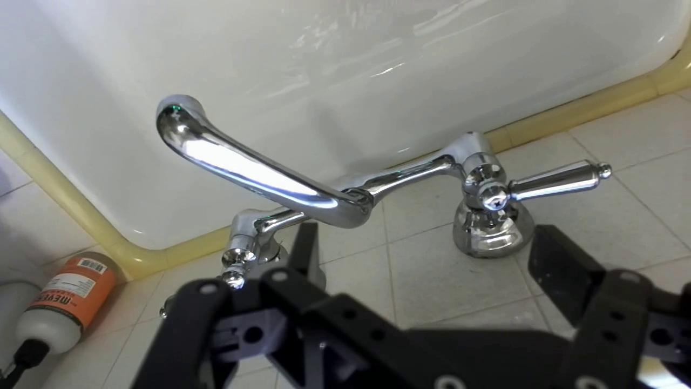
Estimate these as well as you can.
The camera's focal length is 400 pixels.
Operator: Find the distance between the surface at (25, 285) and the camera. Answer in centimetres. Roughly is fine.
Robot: 57cm.
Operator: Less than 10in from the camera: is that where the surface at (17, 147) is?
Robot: No.
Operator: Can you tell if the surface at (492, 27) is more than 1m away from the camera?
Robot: No.
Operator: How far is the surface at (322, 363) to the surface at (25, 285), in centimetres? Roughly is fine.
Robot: 66cm.
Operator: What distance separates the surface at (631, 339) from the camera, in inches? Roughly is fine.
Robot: 3in.
